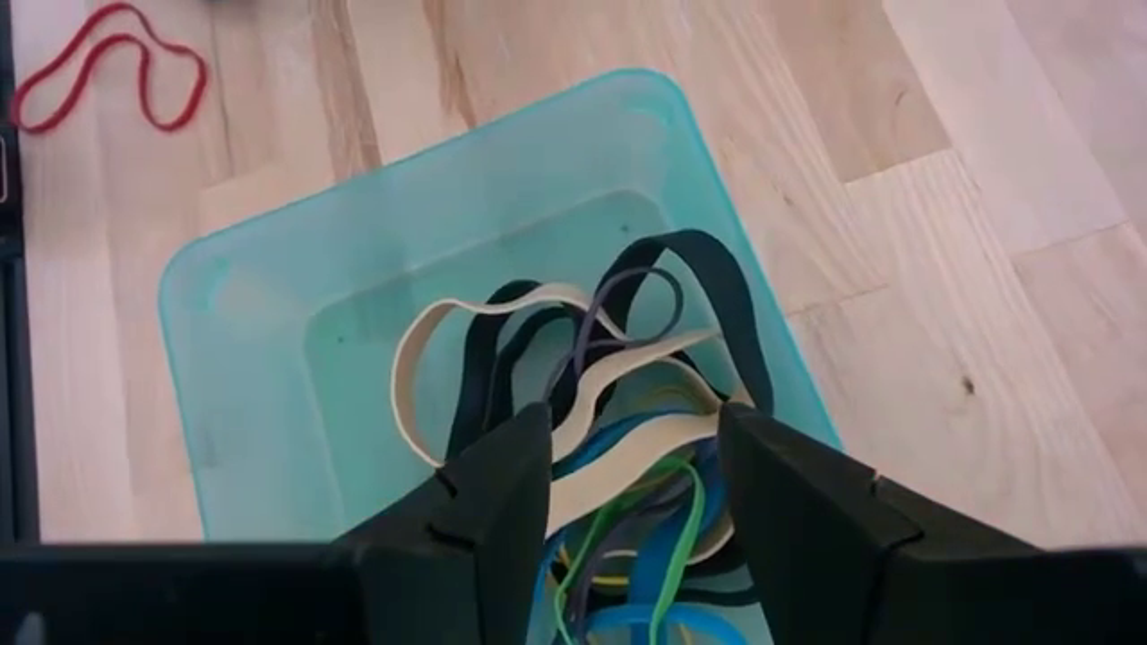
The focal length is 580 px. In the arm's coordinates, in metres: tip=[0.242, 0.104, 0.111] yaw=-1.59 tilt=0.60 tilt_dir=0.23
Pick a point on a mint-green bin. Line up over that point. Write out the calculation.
Mint-green bin: at (233, 323)
Going straight down, the gripper lands at: (650, 436)
Offset right in the picture ≈ -0.185 m
Offset up in the picture ≈ 0.051 m
Picture right, in the arm's axes = (cos(yaw), sin(yaw)) = (cos(-1.59), sin(-1.59)) = (-0.019, -1.000)
Picture up, in the arm's axes = (-sin(yaw), cos(yaw)) = (1.000, -0.019)
Move = offset right × picture right + offset up × picture up = -0.185 × (-0.019, -1.000) + 0.051 × (1.000, -0.019) = (0.055, 0.184) m
New position = tip + move = (0.242, 0.104) + (0.055, 0.184) = (0.297, 0.288) m
Distance to move = √(0.055² + 0.184²) = 0.192 m
Lined up already (within 0.02 m)? 0.192 ≥ 0.02, so no
